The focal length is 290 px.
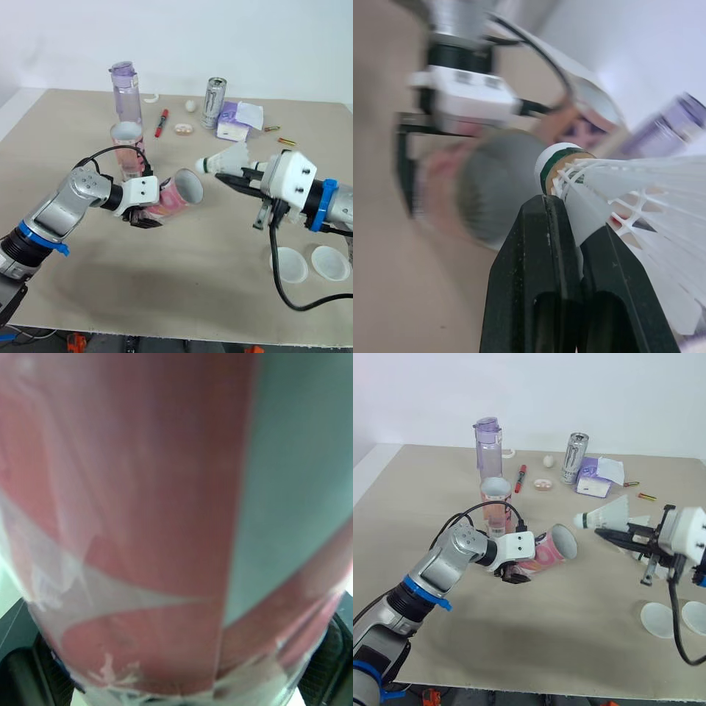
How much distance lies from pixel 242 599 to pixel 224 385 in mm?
34

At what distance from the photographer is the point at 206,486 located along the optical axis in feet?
0.14

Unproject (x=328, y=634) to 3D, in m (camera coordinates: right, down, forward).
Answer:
(0.034, 0.024, 0.066)

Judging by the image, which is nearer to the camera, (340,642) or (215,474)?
(215,474)

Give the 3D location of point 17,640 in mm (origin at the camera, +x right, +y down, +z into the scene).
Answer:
(-35, 24, 61)

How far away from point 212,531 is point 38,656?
0.05m

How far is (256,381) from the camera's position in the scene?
3.7 centimetres

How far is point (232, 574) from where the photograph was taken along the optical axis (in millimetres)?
48

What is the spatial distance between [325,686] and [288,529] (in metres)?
0.05

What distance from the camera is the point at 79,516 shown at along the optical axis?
0.148ft

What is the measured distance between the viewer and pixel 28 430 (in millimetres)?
43

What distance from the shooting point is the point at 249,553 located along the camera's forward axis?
4.7 centimetres

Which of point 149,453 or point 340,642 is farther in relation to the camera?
point 340,642

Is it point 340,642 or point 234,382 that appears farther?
point 340,642

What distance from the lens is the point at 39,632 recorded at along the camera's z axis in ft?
0.20

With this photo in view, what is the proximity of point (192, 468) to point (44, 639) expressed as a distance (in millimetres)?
50

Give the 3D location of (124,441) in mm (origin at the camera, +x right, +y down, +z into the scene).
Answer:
(-7, -12, 39)

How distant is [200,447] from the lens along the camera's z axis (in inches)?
1.56

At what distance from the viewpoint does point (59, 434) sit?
0.134 feet

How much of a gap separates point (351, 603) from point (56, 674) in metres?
0.07
